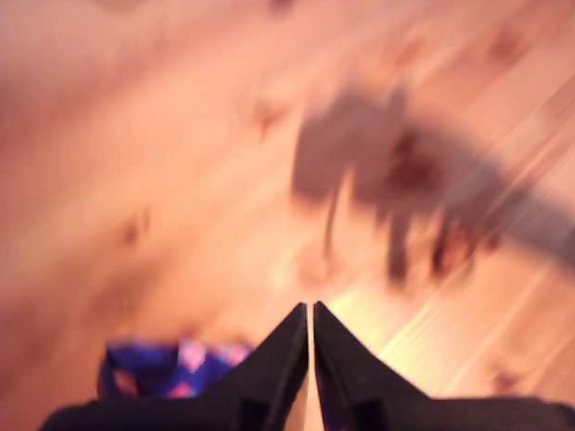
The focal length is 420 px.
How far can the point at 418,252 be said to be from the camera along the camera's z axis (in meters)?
0.333

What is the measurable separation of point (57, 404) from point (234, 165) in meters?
0.203

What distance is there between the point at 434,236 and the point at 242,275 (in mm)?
159

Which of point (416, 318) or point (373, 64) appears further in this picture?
point (373, 64)

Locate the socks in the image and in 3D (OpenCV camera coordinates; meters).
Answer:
(169,367), at (-0.070, 0.090, 0.250)

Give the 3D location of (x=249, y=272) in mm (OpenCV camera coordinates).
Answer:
(-28, 42, 311)

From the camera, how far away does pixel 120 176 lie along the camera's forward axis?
0.330m

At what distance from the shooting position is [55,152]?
1.088 ft

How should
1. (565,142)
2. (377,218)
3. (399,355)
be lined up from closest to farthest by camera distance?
(399,355) < (377,218) < (565,142)

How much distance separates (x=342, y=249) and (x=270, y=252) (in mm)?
56

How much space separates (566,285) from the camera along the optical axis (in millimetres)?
333

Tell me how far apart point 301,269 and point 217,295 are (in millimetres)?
65

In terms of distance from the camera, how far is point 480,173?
37.2 centimetres

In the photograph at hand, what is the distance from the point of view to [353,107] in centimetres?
38.3

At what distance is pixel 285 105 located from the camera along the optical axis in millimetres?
375

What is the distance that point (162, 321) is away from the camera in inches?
11.40

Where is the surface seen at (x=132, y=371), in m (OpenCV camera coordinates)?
(-0.091, 0.092, 0.249)
